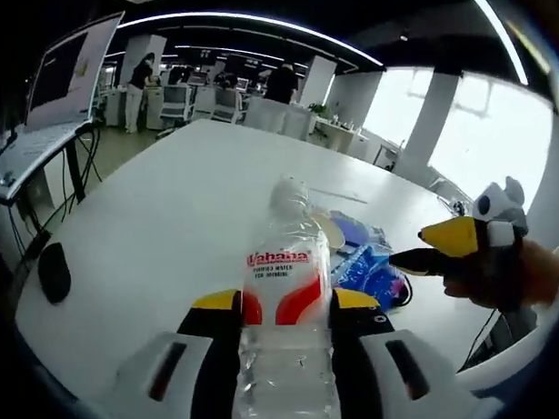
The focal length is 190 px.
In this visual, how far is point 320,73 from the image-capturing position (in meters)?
4.39

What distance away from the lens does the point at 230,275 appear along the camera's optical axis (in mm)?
248

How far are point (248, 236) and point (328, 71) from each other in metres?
5.89

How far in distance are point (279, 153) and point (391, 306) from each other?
0.66 meters

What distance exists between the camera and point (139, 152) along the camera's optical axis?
1.91 meters

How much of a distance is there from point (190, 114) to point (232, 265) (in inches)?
123.62

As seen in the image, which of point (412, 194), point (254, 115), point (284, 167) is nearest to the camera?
point (284, 167)

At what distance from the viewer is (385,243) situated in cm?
37.8

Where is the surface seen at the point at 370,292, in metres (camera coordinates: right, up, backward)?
(0.139, -0.128, -0.251)

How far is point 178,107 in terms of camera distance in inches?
87.93

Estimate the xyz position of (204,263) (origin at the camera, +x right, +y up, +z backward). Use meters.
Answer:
(-0.106, -0.076, -0.251)

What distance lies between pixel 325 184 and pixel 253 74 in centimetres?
318.9

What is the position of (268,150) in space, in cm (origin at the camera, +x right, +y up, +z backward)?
(-4.5, 23.6, -74.2)

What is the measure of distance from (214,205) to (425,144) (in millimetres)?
3162

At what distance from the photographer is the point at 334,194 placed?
56.3 cm

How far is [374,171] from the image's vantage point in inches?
40.38

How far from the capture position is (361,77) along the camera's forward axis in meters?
4.06

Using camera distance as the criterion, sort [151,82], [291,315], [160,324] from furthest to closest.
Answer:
[151,82], [160,324], [291,315]

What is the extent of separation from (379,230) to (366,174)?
564mm

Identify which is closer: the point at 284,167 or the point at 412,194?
the point at 284,167

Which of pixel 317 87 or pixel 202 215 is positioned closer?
pixel 202 215

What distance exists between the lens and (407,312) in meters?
0.25

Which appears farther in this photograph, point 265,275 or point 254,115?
point 254,115
